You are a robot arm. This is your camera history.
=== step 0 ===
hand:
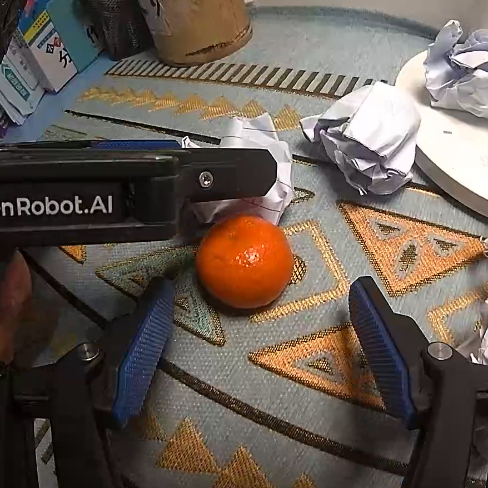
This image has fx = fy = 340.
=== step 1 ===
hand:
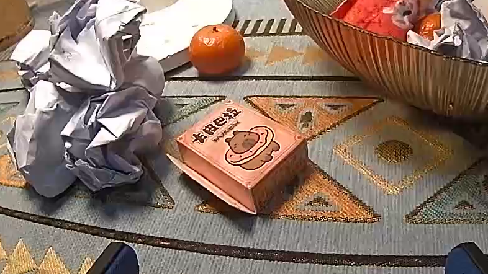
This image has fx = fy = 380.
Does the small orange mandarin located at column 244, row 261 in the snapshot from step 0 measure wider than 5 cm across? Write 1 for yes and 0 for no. 0
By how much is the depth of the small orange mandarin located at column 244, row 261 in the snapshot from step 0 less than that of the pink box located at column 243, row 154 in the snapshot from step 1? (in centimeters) 4.9 cm
